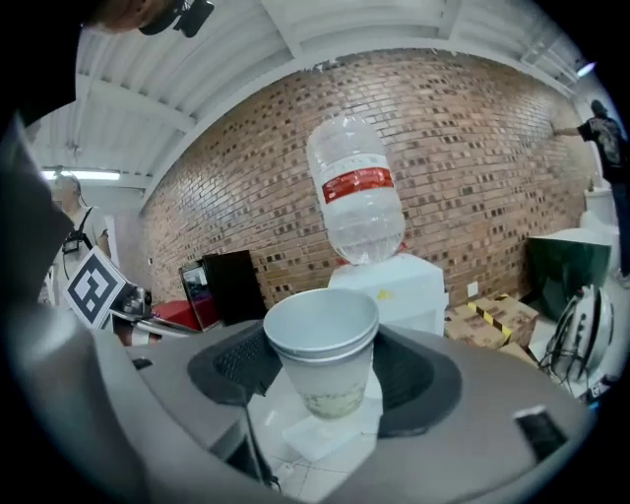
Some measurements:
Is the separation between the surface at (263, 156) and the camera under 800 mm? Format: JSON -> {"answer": false}
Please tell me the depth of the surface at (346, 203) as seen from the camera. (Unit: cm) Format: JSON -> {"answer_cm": 35.4}
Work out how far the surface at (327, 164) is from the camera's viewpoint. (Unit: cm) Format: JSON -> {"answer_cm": 35.7}
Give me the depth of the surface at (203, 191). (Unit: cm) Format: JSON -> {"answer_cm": 117.3}
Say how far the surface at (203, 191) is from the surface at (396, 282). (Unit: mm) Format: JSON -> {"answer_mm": 1661}
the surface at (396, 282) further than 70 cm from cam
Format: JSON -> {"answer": false}
